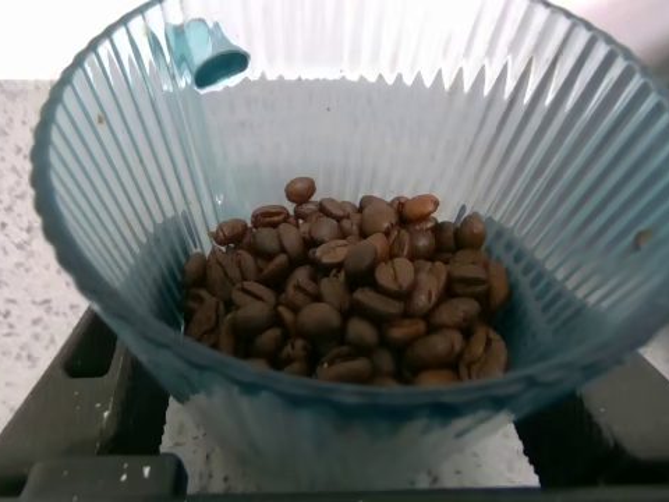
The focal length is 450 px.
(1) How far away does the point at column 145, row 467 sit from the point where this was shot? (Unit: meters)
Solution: around 0.059 m
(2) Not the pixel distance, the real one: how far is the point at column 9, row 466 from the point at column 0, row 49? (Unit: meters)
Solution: around 0.282 m
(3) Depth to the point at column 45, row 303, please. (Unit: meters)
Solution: around 0.166 m
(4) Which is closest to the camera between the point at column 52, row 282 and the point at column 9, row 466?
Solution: the point at column 9, row 466
